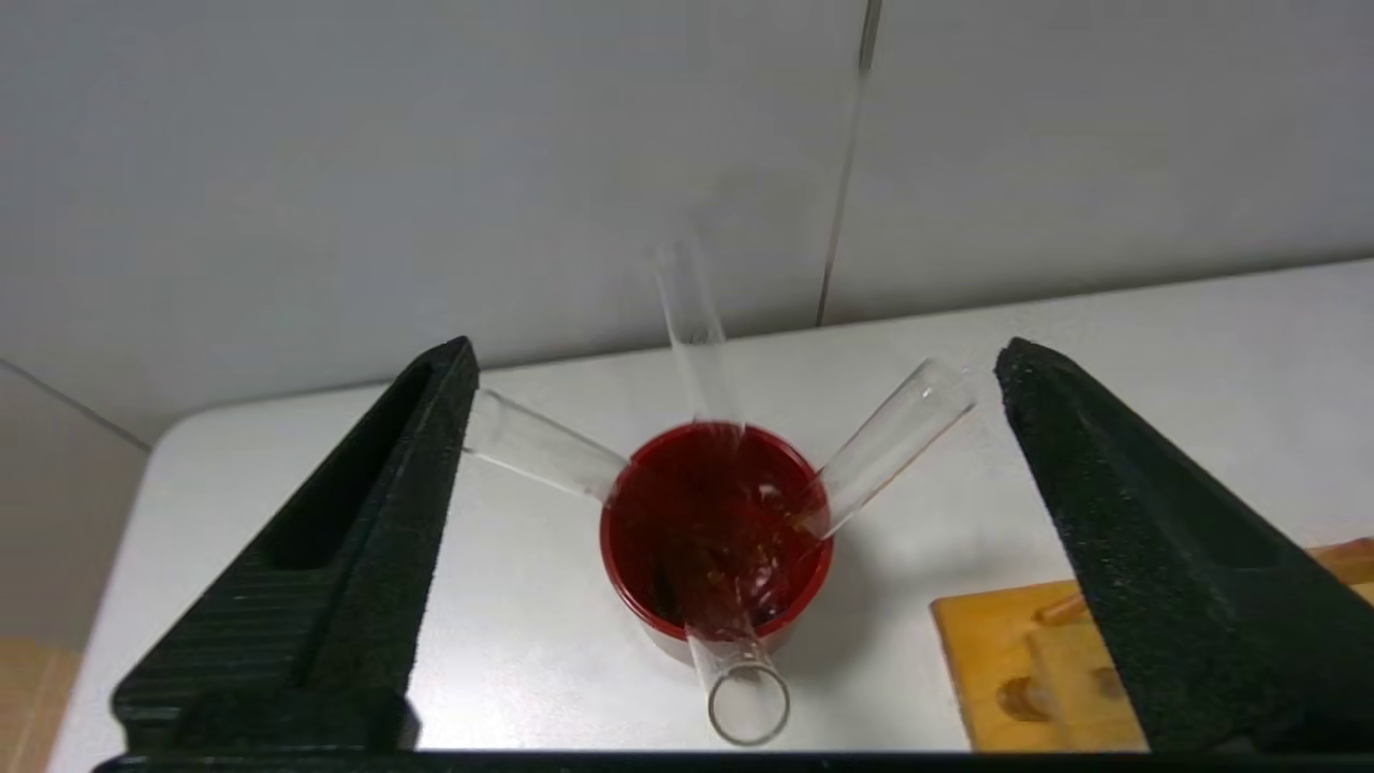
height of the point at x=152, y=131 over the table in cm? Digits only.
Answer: 17.1
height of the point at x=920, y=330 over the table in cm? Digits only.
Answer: 0.0
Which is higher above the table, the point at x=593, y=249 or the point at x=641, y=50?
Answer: point at x=641, y=50
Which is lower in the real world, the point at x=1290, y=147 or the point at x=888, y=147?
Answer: point at x=1290, y=147
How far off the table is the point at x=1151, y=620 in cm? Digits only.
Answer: 23.4
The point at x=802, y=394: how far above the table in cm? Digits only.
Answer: 0.0
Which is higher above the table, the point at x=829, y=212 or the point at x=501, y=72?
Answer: point at x=501, y=72
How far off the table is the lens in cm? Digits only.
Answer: 32.3
